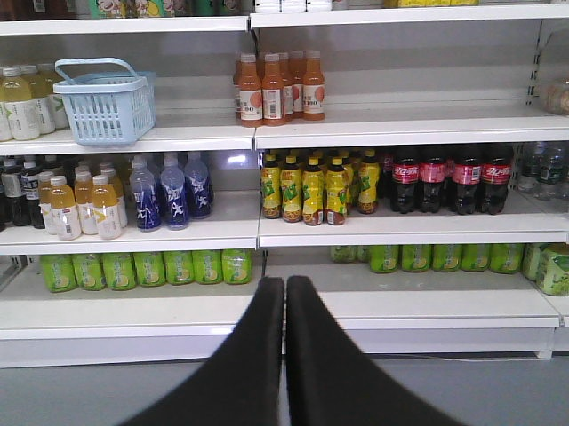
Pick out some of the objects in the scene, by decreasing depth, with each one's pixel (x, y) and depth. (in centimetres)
- green can: [383, 258], 149.3 cm
- green can: [415, 258], 148.6 cm
- green can: [446, 257], 148.2 cm
- green can: [476, 257], 148.0 cm
- green can: [150, 272], 147.7 cm
- green can: [179, 264], 147.5 cm
- green can: [207, 264], 146.6 cm
- green can: [89, 274], 146.4 cm
- green can: [59, 275], 146.4 cm
- green can: [506, 258], 146.2 cm
- green can: [236, 264], 145.8 cm
- green can: [118, 268], 144.9 cm
- orange juice bottle: [297, 65], 131.5 cm
- orange juice bottle: [313, 78], 128.4 cm
- orange juice bottle: [287, 78], 127.8 cm
- orange juice bottle: [63, 204], 124.2 cm
- orange juice bottle: [105, 202], 124.0 cm
- orange juice bottle: [273, 84], 122.6 cm
- orange juice bottle: [250, 85], 122.0 cm
- light blue basket: [106, 109], 106.7 cm

